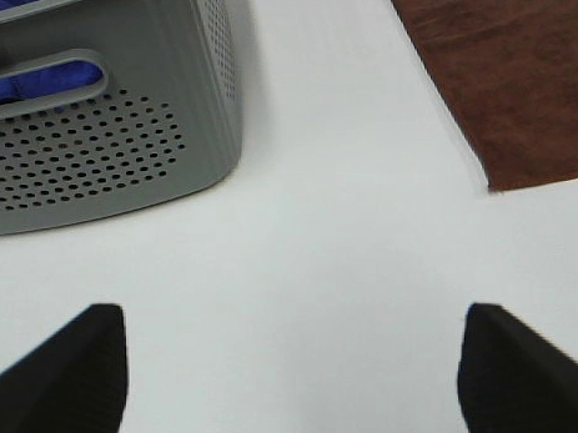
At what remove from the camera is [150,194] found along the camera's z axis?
47.0cm

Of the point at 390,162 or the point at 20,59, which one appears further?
the point at 390,162

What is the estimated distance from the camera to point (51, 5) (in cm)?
32.2

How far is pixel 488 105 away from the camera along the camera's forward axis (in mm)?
495

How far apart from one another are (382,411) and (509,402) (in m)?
0.28

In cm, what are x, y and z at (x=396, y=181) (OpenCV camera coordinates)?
(8.1, -2.7, 46.6)

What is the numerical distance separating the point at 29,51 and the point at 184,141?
122mm

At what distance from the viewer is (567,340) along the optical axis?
1.222 ft

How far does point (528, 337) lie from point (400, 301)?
305 millimetres

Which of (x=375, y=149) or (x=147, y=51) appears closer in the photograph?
(x=147, y=51)

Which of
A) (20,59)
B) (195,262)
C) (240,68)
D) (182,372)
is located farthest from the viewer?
(240,68)

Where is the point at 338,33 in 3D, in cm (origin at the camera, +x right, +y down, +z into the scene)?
(4.8, -17.7, 58.6)

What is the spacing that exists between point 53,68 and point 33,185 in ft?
0.32

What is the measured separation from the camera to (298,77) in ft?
1.82

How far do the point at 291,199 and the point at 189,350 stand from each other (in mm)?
136

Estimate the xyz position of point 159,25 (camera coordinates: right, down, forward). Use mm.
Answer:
(-76, -112, 359)

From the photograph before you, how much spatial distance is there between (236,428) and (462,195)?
0.735ft

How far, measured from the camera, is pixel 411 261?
0.42 m

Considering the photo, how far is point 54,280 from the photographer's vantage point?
45.9cm

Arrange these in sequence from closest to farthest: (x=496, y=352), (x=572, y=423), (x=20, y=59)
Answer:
(x=572, y=423), (x=496, y=352), (x=20, y=59)

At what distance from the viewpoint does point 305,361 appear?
39.0cm

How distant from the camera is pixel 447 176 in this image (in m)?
0.46
